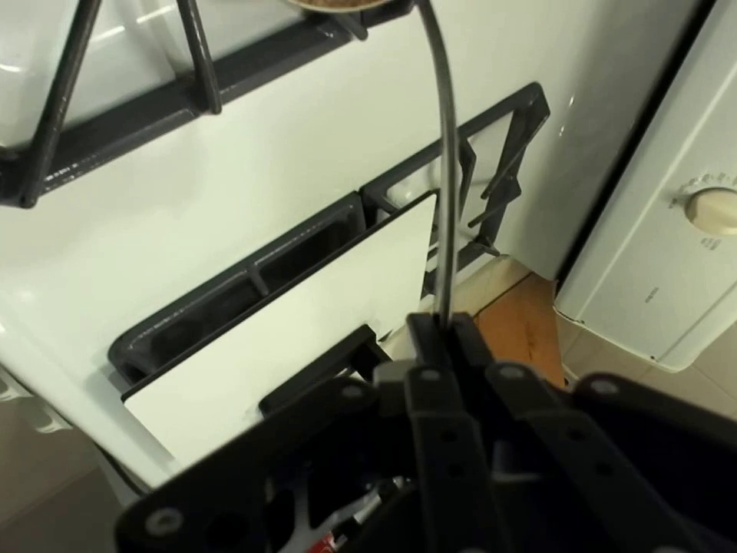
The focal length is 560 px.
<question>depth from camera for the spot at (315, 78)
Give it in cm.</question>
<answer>35.3 cm</answer>
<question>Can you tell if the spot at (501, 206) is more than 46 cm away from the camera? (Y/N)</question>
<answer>Y</answer>
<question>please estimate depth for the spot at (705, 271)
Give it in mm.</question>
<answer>589 mm</answer>
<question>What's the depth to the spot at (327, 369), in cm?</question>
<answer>56.5 cm</answer>
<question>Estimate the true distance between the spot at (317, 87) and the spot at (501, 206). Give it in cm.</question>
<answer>34.9 cm</answer>
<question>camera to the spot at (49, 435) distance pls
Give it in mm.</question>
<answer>2044 mm</answer>
